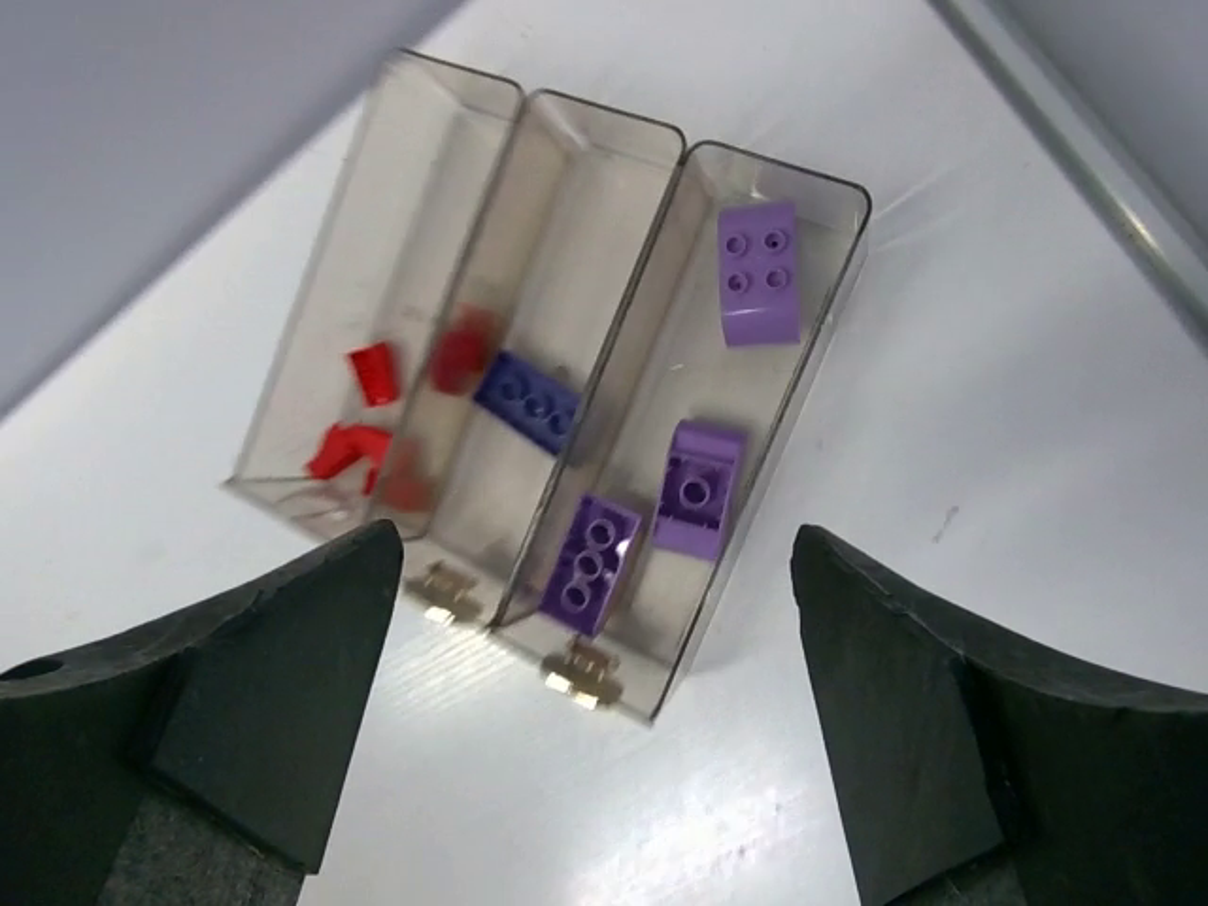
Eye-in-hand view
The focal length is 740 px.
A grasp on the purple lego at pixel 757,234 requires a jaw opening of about three centimetres.
